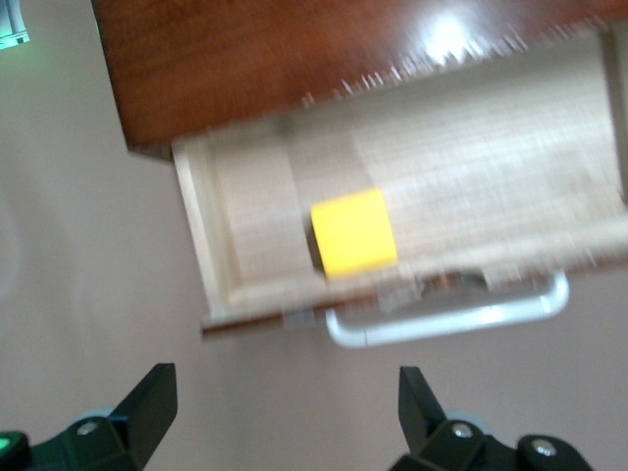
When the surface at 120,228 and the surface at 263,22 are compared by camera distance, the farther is the surface at 120,228.
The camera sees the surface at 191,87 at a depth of 21.7 cm.
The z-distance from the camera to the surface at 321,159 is 29.4 cm.
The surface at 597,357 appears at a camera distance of 39.6 cm.
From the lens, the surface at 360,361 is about 42.9 cm away.
